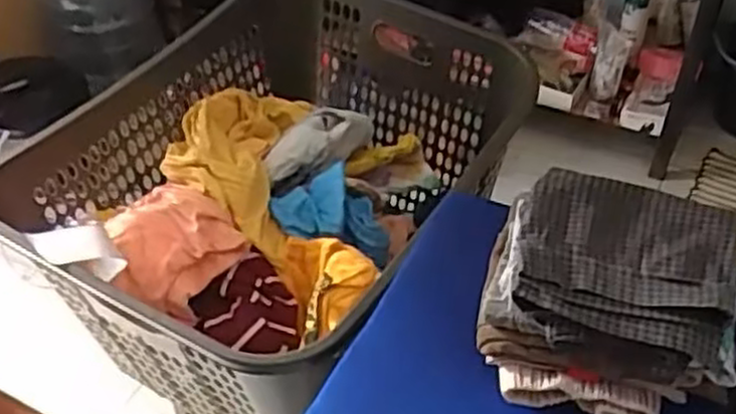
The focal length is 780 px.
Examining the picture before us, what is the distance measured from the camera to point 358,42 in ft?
3.74

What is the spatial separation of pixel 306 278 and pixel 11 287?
1.26m

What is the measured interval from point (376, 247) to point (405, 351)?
23.2cm

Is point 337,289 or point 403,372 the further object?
point 337,289

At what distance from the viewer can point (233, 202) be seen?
0.93m

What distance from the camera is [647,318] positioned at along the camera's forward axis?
0.54m

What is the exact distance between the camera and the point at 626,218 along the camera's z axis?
1.974ft

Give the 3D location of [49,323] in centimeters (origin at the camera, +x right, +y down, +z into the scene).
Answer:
(-71.8, 26.5, 181.6)

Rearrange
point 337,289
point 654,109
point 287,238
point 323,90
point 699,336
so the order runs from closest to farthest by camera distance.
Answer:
point 699,336, point 337,289, point 287,238, point 323,90, point 654,109

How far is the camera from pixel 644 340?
537 millimetres

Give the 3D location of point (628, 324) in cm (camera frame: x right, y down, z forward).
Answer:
(18.7, 8.3, 54.3)

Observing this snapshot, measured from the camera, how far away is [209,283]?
875 mm

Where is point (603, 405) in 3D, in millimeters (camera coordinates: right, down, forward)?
(185, 156, 594)

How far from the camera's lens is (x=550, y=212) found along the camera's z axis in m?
0.62

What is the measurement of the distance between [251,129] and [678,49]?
1370 millimetres

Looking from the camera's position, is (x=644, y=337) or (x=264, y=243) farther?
(x=264, y=243)

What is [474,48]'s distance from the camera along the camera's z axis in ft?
3.42

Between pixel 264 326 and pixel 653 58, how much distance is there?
55.88 inches

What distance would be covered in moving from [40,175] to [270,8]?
0.42 meters

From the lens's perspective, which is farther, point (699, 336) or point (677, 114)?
point (677, 114)

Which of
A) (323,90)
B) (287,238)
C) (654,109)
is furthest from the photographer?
(654,109)

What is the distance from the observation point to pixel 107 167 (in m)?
0.98

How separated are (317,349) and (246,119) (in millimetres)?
463
